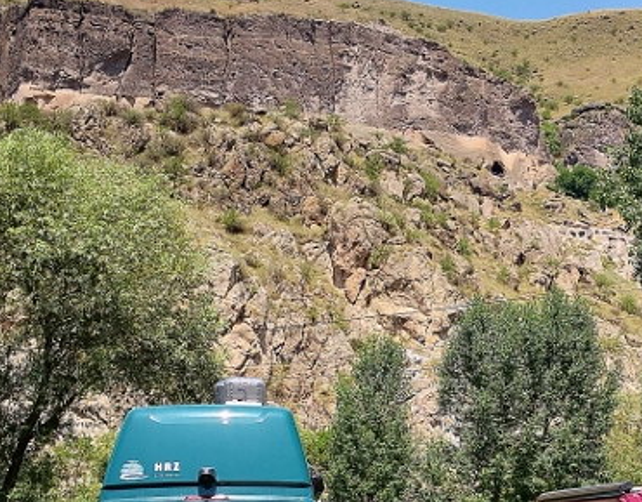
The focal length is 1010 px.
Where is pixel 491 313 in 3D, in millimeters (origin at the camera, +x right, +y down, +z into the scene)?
(7068, 2594, 41545)

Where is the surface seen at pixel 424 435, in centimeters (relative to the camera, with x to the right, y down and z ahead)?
(473, 841, 4570)

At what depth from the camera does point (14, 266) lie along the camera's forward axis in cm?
2044

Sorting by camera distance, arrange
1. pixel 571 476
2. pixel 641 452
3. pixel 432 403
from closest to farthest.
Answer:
pixel 571 476 < pixel 641 452 < pixel 432 403

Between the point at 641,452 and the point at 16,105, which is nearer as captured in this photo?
the point at 641,452

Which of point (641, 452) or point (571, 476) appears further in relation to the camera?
point (641, 452)

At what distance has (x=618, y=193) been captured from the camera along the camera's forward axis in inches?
699

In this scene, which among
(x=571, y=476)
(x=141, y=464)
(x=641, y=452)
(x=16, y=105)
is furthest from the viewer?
(x=16, y=105)

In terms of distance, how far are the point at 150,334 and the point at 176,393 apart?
175 centimetres

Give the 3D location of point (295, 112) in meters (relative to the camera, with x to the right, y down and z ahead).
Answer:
(-1.91, -10.73, 80.00)

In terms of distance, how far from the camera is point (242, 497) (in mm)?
8118

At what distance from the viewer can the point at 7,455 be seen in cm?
2213

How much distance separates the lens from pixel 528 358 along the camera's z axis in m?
36.7

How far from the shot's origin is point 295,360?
54.5 m

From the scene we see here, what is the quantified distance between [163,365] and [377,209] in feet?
146

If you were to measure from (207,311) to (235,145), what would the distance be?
148 feet

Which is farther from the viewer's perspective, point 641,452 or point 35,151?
point 641,452

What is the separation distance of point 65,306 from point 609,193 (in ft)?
35.4

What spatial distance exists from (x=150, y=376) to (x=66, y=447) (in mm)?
3449

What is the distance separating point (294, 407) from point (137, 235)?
3265 centimetres

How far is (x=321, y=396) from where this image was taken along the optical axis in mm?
53462

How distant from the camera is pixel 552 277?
72.0m

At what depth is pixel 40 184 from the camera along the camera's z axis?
2083 cm
